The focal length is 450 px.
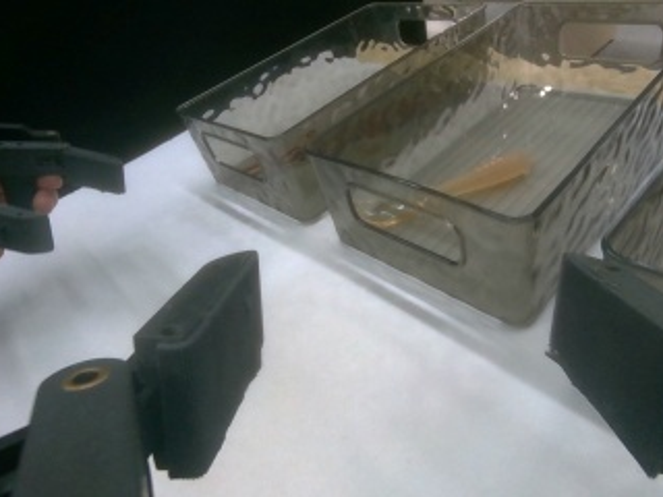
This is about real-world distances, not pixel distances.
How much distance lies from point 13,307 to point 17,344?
53 mm

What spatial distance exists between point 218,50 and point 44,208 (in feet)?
1.437

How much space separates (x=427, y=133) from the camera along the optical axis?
356 mm

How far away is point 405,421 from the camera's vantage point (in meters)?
0.213

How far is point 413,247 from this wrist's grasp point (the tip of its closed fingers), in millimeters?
147

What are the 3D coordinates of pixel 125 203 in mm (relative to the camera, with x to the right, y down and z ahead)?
(-204, -44, 465)

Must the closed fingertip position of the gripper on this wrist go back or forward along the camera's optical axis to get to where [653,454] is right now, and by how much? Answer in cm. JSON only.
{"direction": "back", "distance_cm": 4.5}

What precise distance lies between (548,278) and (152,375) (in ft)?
0.673

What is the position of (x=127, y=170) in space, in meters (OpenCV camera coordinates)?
(-0.228, -0.087, 0.524)

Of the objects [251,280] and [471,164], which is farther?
[471,164]

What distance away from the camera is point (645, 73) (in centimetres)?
34.0

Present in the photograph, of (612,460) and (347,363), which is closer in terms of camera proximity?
(612,460)

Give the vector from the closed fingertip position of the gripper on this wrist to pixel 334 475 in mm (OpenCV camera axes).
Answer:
(-16, 96, 93)

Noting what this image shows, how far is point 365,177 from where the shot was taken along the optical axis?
9.63 inches

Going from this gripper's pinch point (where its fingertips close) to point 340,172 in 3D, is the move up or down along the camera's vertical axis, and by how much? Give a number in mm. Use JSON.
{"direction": "up", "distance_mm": 50}

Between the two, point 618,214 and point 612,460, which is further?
point 618,214

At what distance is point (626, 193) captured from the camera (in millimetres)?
263

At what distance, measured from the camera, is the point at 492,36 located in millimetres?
364

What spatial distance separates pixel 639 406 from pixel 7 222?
0.916ft

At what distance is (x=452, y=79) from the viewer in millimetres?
352

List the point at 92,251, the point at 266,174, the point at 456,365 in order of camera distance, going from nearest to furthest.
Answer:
the point at 456,365, the point at 266,174, the point at 92,251

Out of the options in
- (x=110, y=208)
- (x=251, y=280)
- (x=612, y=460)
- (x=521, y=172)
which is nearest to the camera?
(x=251, y=280)

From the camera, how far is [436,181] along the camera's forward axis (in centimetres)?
34.4

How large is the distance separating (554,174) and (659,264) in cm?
10.5

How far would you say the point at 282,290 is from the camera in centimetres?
30.6

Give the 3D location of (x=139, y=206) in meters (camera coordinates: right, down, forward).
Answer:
(-0.186, -0.041, 0.455)

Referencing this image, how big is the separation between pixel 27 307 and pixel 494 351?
1.173 ft
